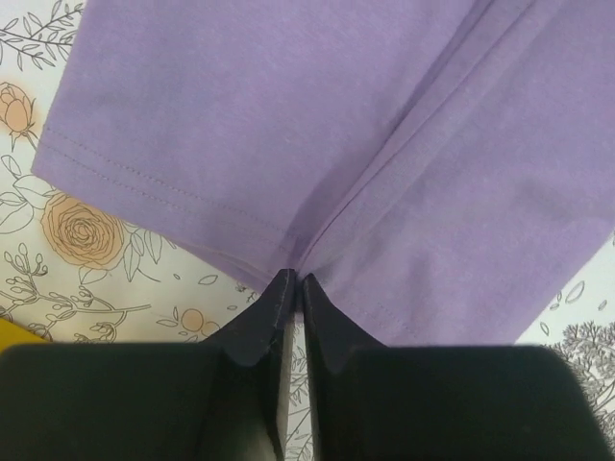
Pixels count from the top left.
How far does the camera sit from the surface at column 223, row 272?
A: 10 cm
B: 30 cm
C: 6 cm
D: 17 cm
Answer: D
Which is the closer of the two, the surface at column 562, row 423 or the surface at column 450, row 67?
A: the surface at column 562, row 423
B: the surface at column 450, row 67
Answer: A
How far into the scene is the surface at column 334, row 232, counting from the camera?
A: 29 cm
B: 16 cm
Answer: B
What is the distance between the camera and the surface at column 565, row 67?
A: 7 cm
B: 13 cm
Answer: B
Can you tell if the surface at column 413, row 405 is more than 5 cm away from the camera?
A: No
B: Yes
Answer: A
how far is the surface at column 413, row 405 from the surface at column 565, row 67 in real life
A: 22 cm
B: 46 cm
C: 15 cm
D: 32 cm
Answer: C
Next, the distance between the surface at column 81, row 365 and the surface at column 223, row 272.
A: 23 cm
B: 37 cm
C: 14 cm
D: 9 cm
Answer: C
